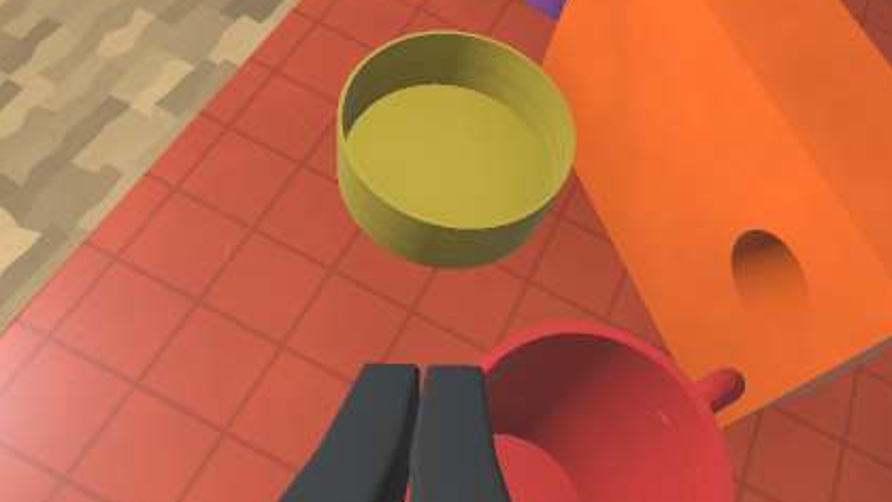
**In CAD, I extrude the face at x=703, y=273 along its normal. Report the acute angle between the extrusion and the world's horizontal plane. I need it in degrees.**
0

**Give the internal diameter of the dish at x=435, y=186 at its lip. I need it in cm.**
9.3

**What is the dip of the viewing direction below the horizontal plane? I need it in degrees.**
63

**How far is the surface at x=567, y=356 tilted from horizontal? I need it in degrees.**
90

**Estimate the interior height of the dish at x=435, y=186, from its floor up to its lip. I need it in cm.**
3.4

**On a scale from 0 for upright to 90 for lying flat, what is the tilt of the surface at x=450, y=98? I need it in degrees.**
90

